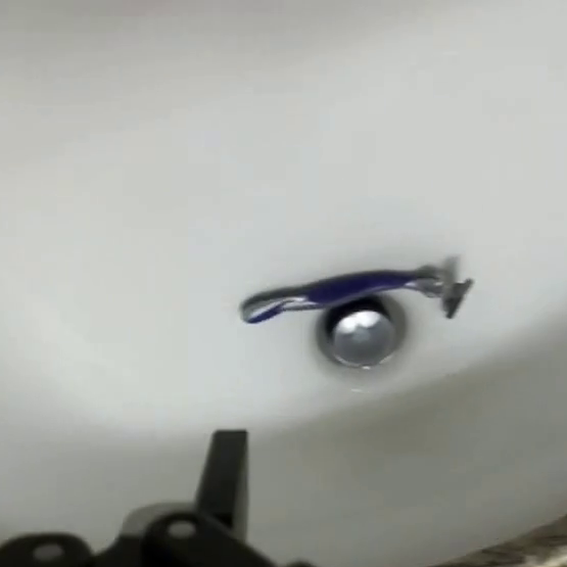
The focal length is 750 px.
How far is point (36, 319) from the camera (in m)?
0.360
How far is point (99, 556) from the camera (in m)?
0.115
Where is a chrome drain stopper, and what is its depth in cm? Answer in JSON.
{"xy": [362, 325], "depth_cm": 43.4}
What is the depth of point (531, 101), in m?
0.371
